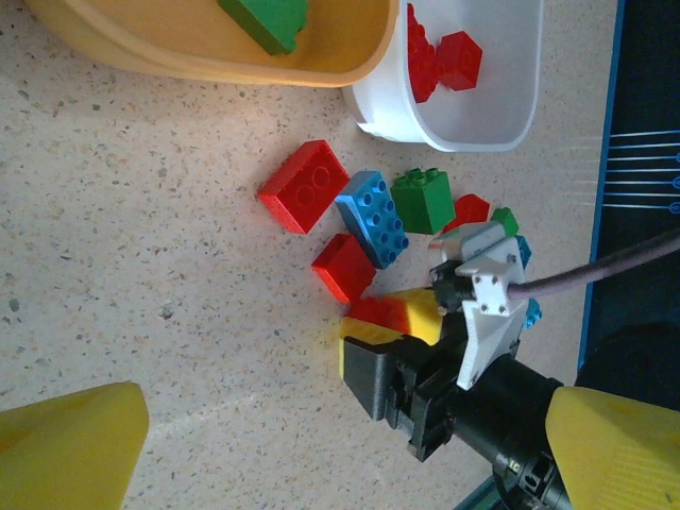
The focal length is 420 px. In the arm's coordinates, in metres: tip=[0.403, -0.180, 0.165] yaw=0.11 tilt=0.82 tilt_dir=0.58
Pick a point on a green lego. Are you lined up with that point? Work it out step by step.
Green lego: pixel (271, 15)
Spot straight below the gripper: (134, 294)
Error right in the picture ≈ 0.067 m
Error up in the picture ≈ 0.141 m
Picture right, in the arm's axes = (cos(yaw), sin(yaw)) = (cos(0.11), sin(0.11)) = (0.994, 0.110)
Picture up, in the arm's axes = (-sin(yaw), cos(yaw)) = (-0.110, 0.994)
Move = error right * picture right + error up * picture up = 0.067 * (0.994, 0.110) + 0.141 * (-0.110, 0.994) = (0.051, 0.148) m
Target = tip + move = (0.403, -0.180) + (0.051, 0.148) = (0.454, -0.032) m
Distance to move = sqrt(0.051^2 + 0.148^2) = 0.157 m
Lined up (within 0.02 m)? 0.157 >= 0.02, so no
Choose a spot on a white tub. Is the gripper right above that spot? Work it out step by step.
White tub: pixel (468, 121)
Spot straight below the gripper: (134, 294)
Error right in the picture ≈ 0.259 m
Error up in the picture ≈ 0.110 m
Picture right, in the arm's axes = (cos(yaw), sin(yaw)) = (cos(0.11), sin(0.11)) = (0.994, 0.110)
Picture up, in the arm's axes = (-sin(yaw), cos(yaw)) = (-0.110, 0.994)
Move = error right * picture right + error up * picture up = 0.259 * (0.994, 0.110) + 0.110 * (-0.110, 0.994) = (0.245, 0.138) m
Target = tip + move = (0.403, -0.180) + (0.245, 0.138) = (0.648, -0.042) m
Distance to move = sqrt(0.245^2 + 0.138^2) = 0.281 m
Lined up (within 0.02 m)? 0.281 >= 0.02, so no
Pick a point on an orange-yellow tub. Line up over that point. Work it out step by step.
Orange-yellow tub: pixel (214, 64)
Spot straight below the gripper: (134, 294)
Error right in the picture ≈ 0.009 m
Error up in the picture ≈ 0.094 m
Picture right, in the arm's axes = (cos(yaw), sin(yaw)) = (cos(0.11), sin(0.11)) = (0.994, 0.110)
Picture up, in the arm's axes = (-sin(yaw), cos(yaw)) = (-0.110, 0.994)
Move = error right * picture right + error up * picture up = 0.009 * (0.994, 0.110) + 0.094 * (-0.110, 0.994) = (-0.001, 0.094) m
Target = tip + move = (0.403, -0.180) + (-0.001, 0.094) = (0.402, -0.086) m
Distance to move = sqrt((-0.001)^2 + 0.094^2) = 0.094 m
Lined up to begin with (within 0.02 m)? 0.094 >= 0.02, so no
